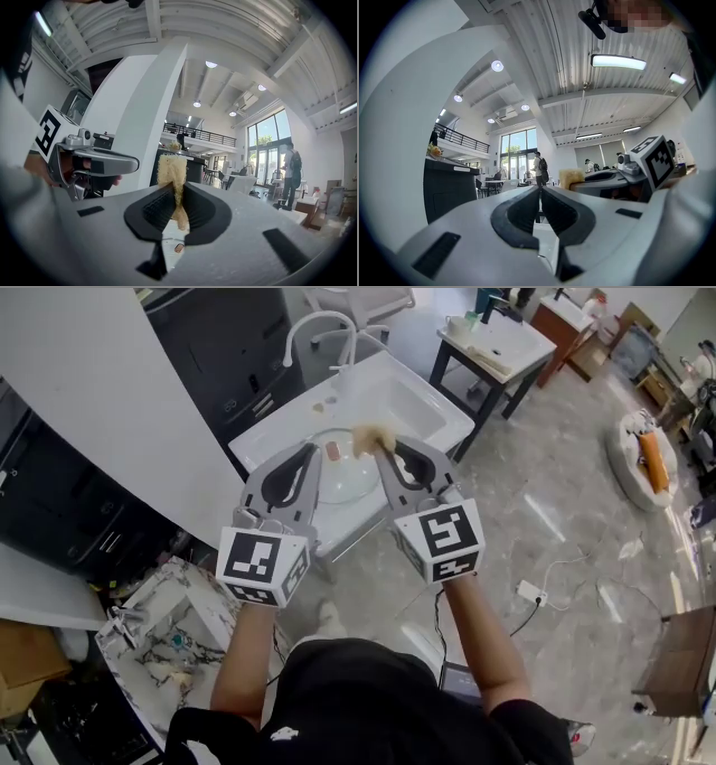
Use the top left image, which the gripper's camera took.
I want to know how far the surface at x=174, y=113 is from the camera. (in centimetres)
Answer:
633.7 cm
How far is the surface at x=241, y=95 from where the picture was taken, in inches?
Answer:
154.4 in
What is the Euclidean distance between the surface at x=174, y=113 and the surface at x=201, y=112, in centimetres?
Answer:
207.7 cm
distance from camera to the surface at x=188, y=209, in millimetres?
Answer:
84 mm
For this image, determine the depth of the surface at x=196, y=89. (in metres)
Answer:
5.437 m
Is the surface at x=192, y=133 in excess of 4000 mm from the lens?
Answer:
Yes
